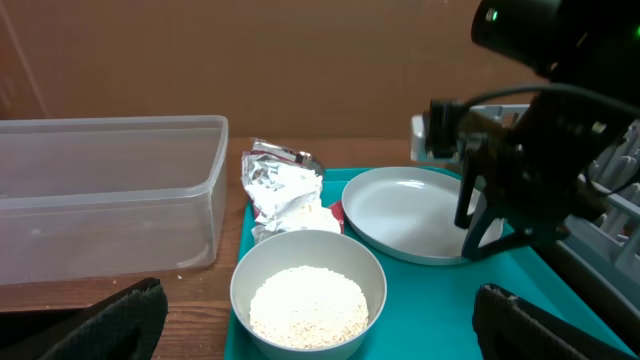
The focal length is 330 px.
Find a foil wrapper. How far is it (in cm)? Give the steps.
Pixel: (283, 171)
Edge pixels: (249, 195), (322, 180)
Size in pixels = sqrt((322 - 249)^2 + (195 - 180)^2) = 75 px
Actual size ≈ 8.7 cm
Depth = focal length * actual size / size in pixels = 330 * 8.7 / 75 = 38.3 cm
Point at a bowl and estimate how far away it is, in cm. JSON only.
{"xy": [312, 248], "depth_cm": 30.3}
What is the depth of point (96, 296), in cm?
28.8
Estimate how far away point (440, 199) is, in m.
0.436
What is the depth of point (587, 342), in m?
0.061
